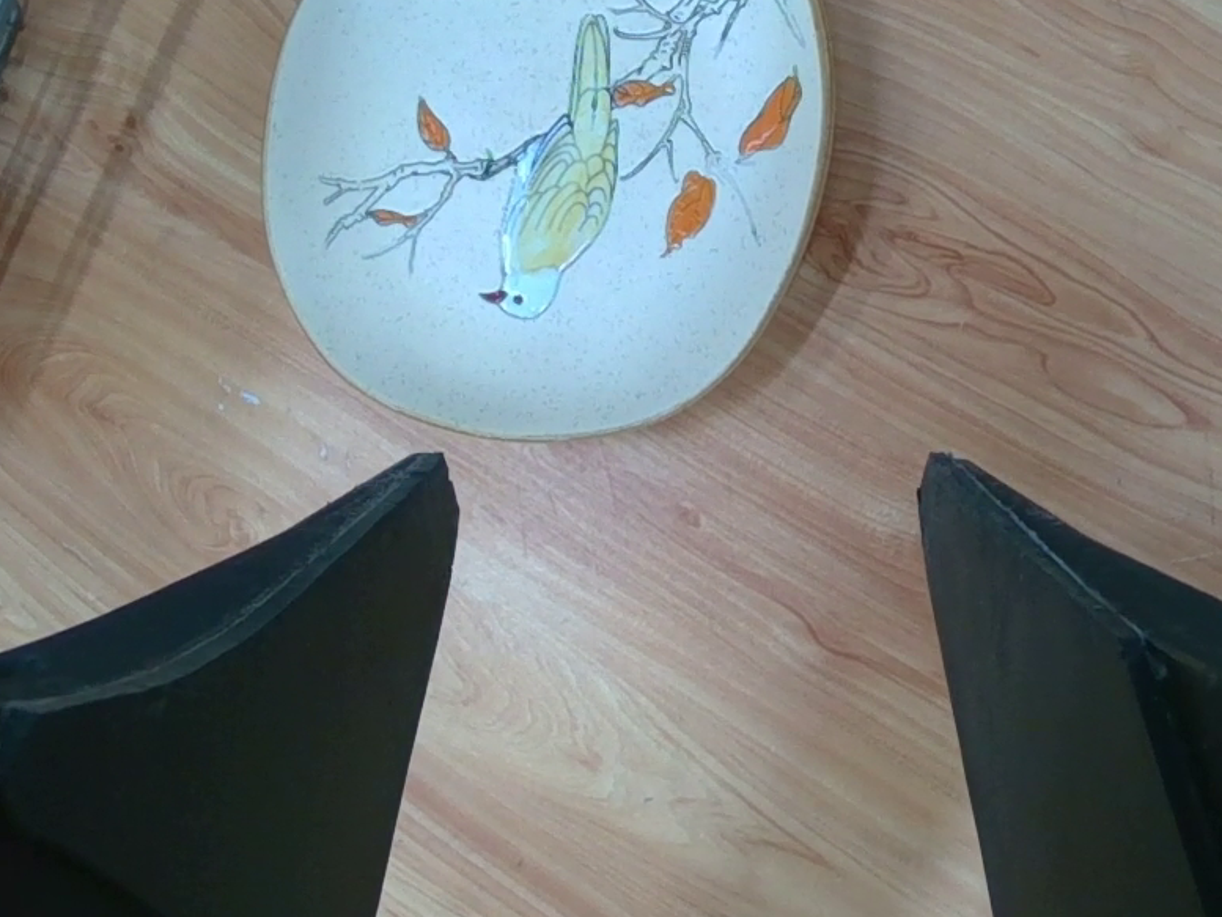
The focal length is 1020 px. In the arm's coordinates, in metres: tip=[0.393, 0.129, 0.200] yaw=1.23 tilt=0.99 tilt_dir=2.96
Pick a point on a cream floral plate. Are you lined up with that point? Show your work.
Cream floral plate: at (559, 131)
Where the gripper would land if lowered straight down: (822, 467)
Error right in the image ≈ -0.085 m
Error up in the image ≈ 0.113 m
Image right, in the arm's axes = (cos(yaw), sin(yaw)) = (cos(1.23), sin(1.23)) = (0.334, 0.942)
Image up, in the arm's axes = (-sin(yaw), cos(yaw)) = (-0.942, 0.334)
Move = error right × image right + error up × image up = -0.085 × (0.334, 0.942) + 0.113 × (-0.942, 0.334) = (-0.135, -0.042) m
New position = tip + move = (0.393, 0.129) + (-0.135, -0.042) = (0.258, 0.087) m
Distance to move = √((-0.135)² + (-0.042)²) = 0.141 m
Lined up (within 0.02 m)? 0.141 ≥ 0.02, so no
